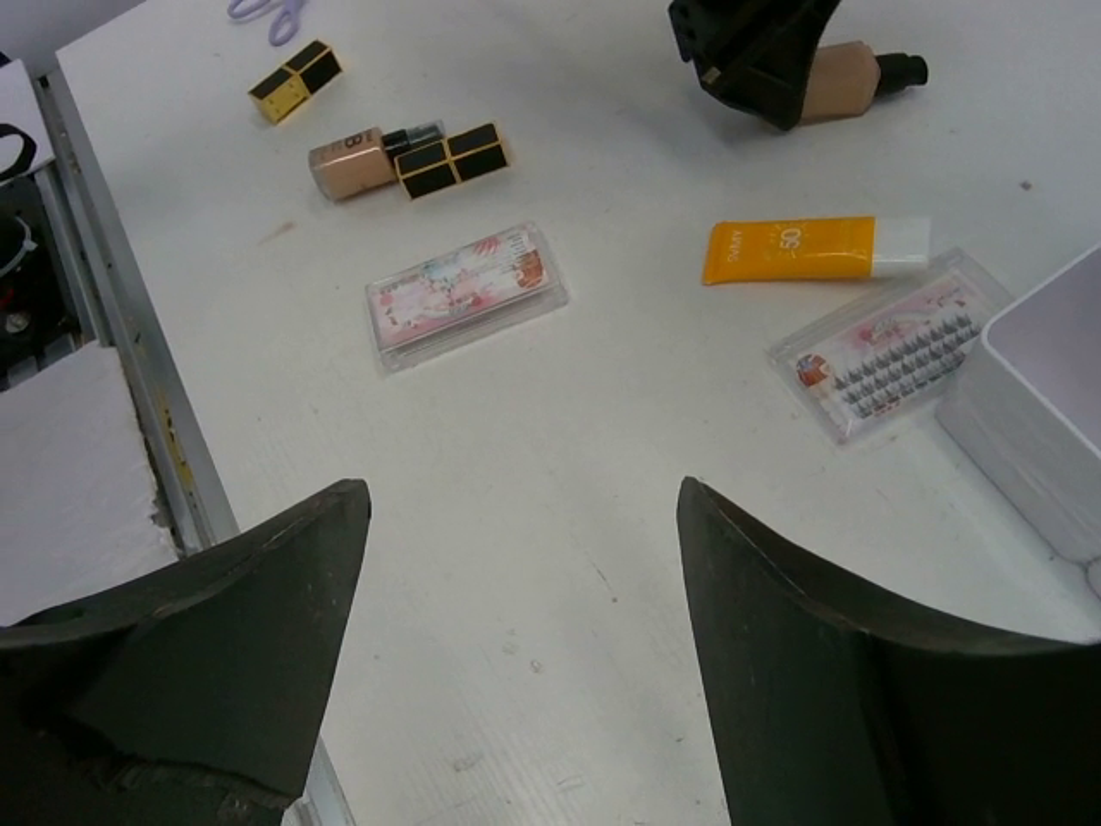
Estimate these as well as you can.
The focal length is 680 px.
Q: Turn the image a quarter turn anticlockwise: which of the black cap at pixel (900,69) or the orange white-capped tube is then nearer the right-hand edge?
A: the orange white-capped tube
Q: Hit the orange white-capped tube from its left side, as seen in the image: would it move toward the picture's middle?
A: no
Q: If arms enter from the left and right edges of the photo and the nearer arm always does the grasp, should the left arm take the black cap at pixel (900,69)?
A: no
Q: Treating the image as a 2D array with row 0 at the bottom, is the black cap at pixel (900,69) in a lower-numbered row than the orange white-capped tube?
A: no
